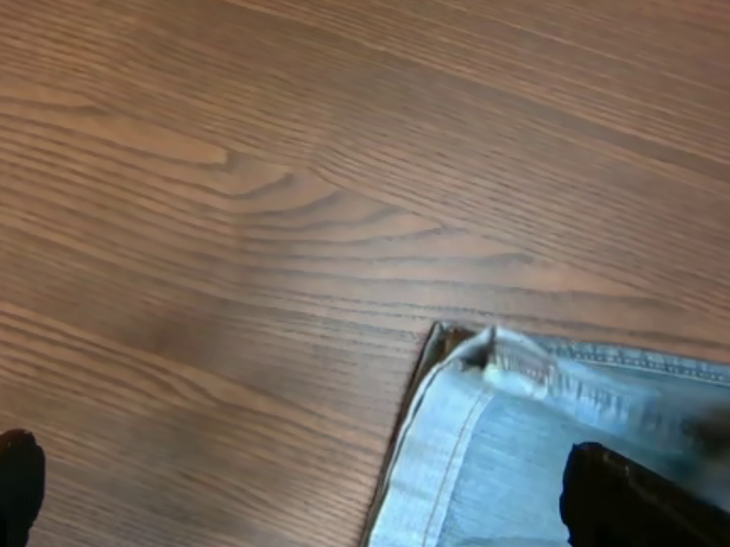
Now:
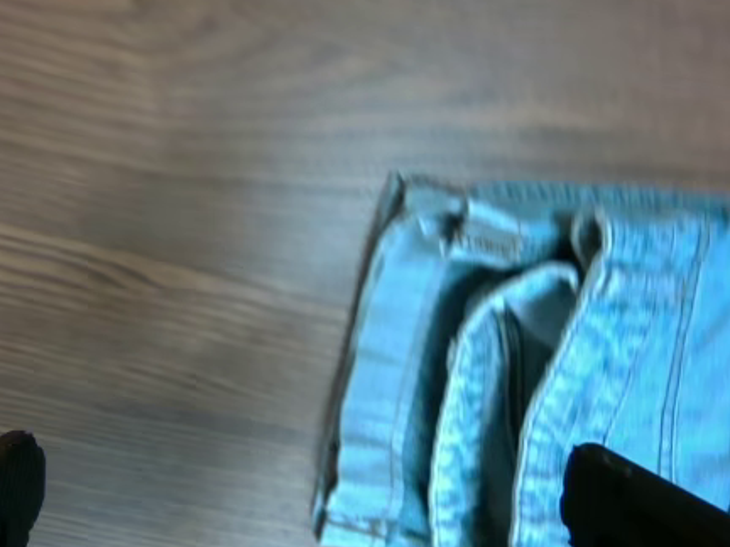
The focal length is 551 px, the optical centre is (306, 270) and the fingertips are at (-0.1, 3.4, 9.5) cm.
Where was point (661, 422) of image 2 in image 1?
out of view
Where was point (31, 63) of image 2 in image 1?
[137, 200]
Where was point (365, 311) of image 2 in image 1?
[402, 444]
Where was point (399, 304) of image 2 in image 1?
[435, 440]
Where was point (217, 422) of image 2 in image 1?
[254, 536]
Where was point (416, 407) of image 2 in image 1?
[442, 543]
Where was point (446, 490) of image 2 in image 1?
out of view
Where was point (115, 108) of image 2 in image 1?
[201, 243]
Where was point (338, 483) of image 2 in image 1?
out of view
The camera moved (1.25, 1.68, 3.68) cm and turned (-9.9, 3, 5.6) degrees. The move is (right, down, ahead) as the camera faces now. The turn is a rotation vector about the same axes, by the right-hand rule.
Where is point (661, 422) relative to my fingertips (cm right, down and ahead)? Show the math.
In image 1: out of view, so can't triangulate
Estimated depth ≈ 24.9 cm
Right of the camera ≈ 16.3 cm
Down from the camera ≈ 7.0 cm
From the fingertips = (right, down, depth) - fingertips = (16.3, 7.0, 24.9) - (-0.1, 3.4, 9.5) = (16.4, 3.6, 15.4) cm
If I closed now, would that point be between the fingertips? no
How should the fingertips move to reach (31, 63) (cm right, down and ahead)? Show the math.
In image 1: (137, 200)
Lens distortion: small
With the camera's turn undone = (137, 200) rotated by (9.9, -3, -5.6) degrees = (87, 118)
Disparity in x = 87 - 31 = 56 px
Pixels from centre = 87 - 306 = -219 px
Depth = (focal length * move right - pixels from centre * move ahead) / disparity = (551 * 1.25 - (-219) * 3.68) / 56 = (688.75 - (-805.92)) / 56 = 1494.67 / 56 = 26.7 cm
Right of the camera ≈ -13.4 cm
Down from the camera ≈ -10.2 cm
From the fingertips = (right, down, depth) - fingertips = (-13.4, -10.2, 26.7) - (-0.1, 3.4, 9.5) = (-13.3, -13.6, 17.2) cm
If I closed now, would that point be between the fingertips? no
